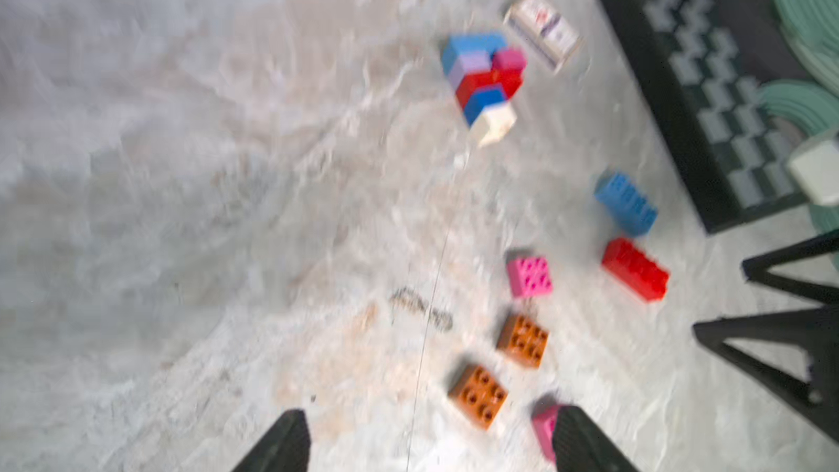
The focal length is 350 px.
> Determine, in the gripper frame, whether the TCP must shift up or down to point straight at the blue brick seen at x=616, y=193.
Down
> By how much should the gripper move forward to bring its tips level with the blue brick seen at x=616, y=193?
~28.9 centimeters
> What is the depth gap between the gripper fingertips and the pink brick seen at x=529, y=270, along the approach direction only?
~19.8 centimeters
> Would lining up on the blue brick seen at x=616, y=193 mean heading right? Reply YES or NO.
YES
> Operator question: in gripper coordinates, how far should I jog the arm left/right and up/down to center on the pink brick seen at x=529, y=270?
Right by 8.8 centimeters / down by 8.9 centimeters
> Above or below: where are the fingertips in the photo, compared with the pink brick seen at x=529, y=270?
Below
